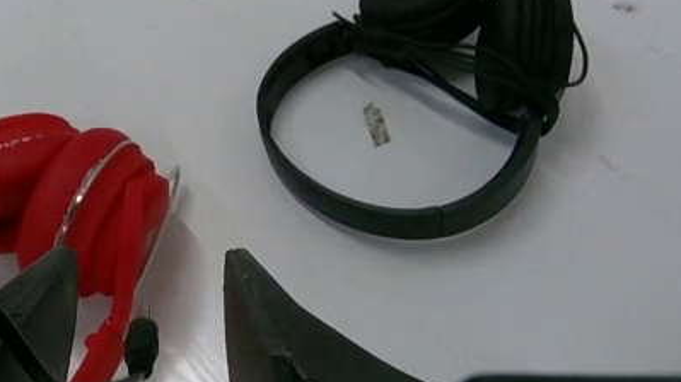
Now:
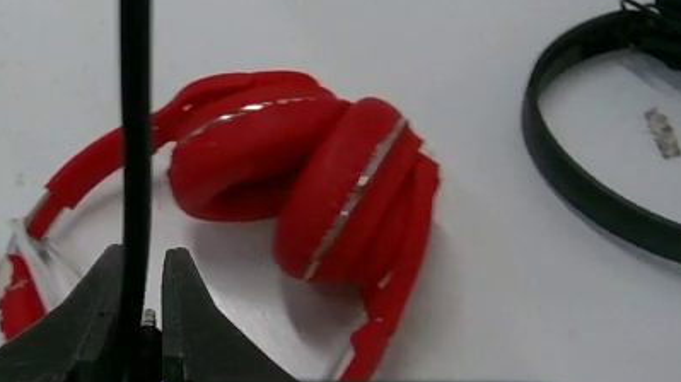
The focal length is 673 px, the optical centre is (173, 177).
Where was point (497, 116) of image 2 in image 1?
[245, 127]
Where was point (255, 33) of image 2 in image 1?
[45, 77]
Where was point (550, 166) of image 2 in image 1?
[280, 168]
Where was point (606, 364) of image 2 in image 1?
hidden
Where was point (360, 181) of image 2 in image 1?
[73, 203]
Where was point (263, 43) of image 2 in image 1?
[52, 86]
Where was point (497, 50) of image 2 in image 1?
[248, 67]
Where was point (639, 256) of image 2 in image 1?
[351, 234]
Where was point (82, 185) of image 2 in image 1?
out of view
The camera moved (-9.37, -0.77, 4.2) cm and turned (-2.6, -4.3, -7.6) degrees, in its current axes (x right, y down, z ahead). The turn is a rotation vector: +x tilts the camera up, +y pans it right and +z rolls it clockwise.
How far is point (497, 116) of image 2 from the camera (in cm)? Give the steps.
Match in image 1: (245, 127)
Lens distortion: small
With the camera's turn undone = (245, 127) rotated by (2.6, 4.3, 7.6) degrees = (305, 109)
Disparity in x = 305 − 497 = -192 px
Pixels from centre = 305 − 173 = 132 px
Depth = (focal length × move right − pixels from centre × move ahead) ÷ disparity = (673 × (-9.37) − 132 × 4.2) ÷ (-192) = (-6306.01 − 554.4) ÷ (-192) = -6860.41 ÷ (-192) = 35.7 cm
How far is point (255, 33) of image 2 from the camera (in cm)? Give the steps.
Match in image 1: (45, 77)
Lens distortion: small
With the camera's turn undone = (45, 77) rotated by (2.6, 4.3, 7.6) degrees = (112, 34)
Disparity in x = 112 − 255 = -143 px
Pixels from centre = 112 − 173 = -61 px
Depth = (focal length × move right − pixels from centre × move ahead) ÷ disparity = (673 × (-9.37) − (-61) × 4.2) ÷ (-143) = (-6306.01 − (-256.2)) ÷ (-143) = -6049.81 ÷ (-143) = 42.3 cm
